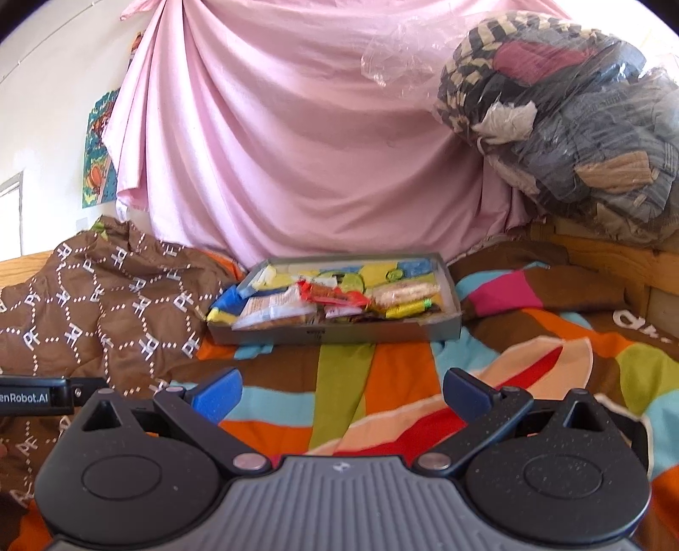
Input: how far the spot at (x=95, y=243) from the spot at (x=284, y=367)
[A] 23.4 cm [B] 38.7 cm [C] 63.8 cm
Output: B
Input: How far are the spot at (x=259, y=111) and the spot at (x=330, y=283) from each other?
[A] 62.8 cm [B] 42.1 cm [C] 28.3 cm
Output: B
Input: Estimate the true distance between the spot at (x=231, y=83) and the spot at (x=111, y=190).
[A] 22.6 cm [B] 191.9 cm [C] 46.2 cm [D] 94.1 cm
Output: C
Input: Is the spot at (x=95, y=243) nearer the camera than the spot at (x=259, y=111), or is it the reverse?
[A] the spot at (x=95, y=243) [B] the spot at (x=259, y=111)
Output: A
